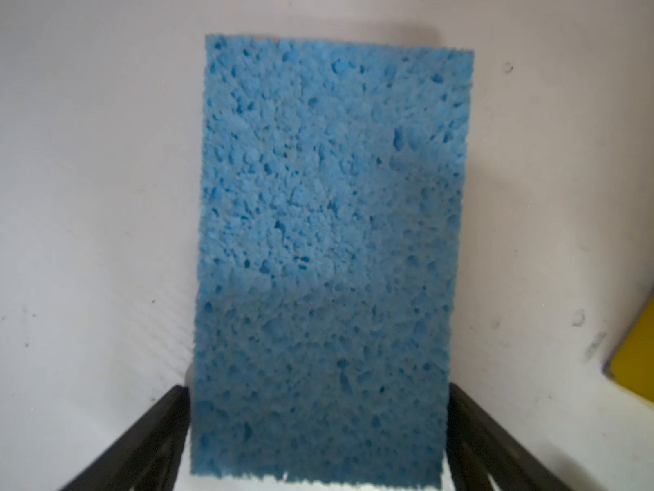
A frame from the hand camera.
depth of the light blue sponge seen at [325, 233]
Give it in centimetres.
Estimated at 7.7 centimetres.
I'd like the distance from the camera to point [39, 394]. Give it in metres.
Looks like 0.092 metres.
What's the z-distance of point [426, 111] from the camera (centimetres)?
7.8 centimetres.
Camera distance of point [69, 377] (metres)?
Depth: 0.092 metres.
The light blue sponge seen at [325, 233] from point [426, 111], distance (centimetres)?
My estimate is 4.2 centimetres.
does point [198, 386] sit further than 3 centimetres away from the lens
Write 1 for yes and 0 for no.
1
